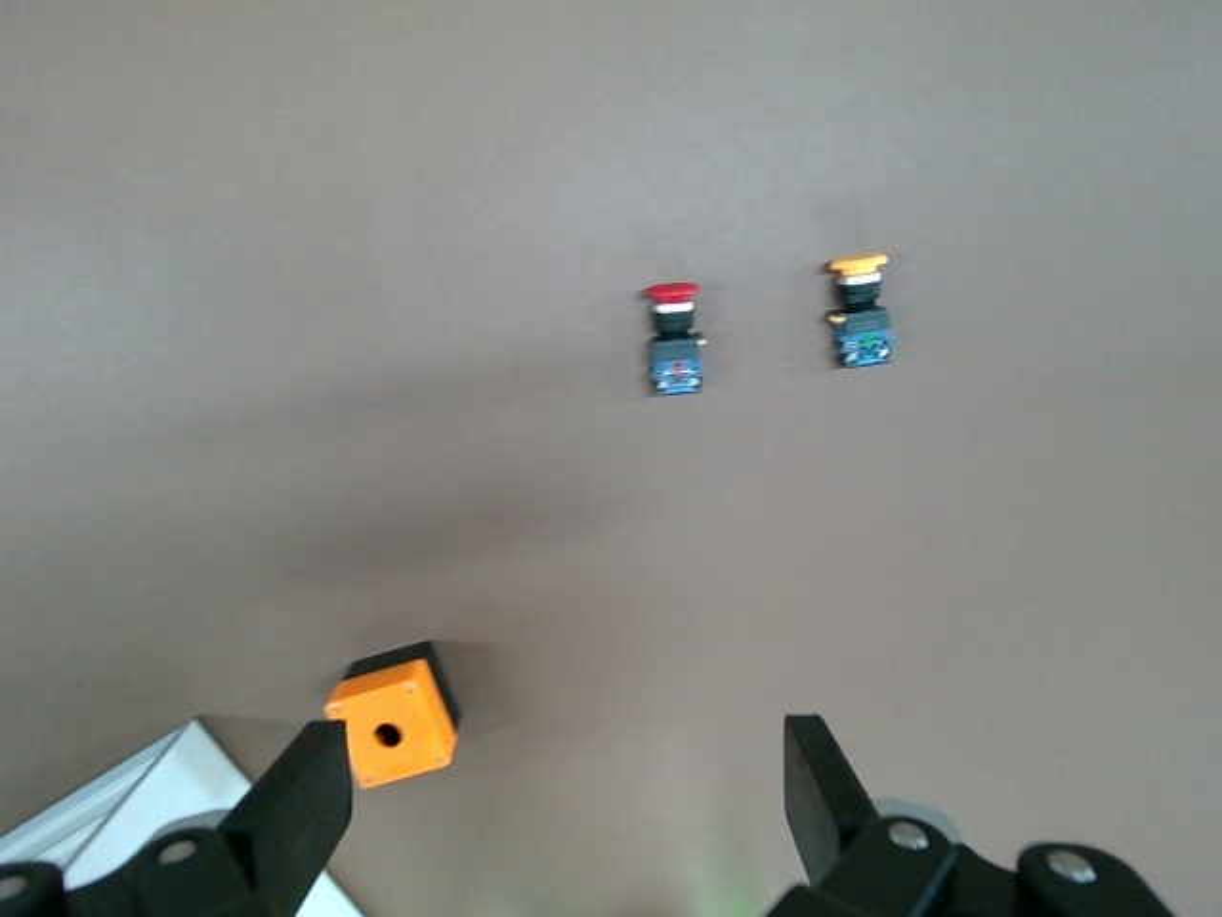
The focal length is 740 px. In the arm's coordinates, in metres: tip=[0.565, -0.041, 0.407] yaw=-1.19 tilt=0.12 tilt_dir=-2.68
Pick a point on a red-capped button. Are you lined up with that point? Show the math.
Red-capped button: pixel (663, 291)
Spot straight below the gripper: (590, 416)
Offset right in the image ≈ 0.052 m
Offset up in the image ≈ 0.093 m
Image right, in the arm's axes = (cos(yaw), sin(yaw)) = (cos(-1.19), sin(-1.19)) = (0.372, -0.928)
Image up, in the arm's axes = (-sin(yaw), cos(yaw)) = (0.928, 0.372)
Move = offset right · image right + offset up · image up = 0.052 · (0.372, -0.928) + 0.093 · (0.928, 0.372) = (0.106, -0.014) m
New position = tip + move = (0.565, -0.041) + (0.106, -0.014) = (0.671, -0.055) m
Length of the move = √(0.106² + (-0.014)²) = 0.107 m
Lined up (within 0.02 m)? 0.107 ≥ 0.02, so no
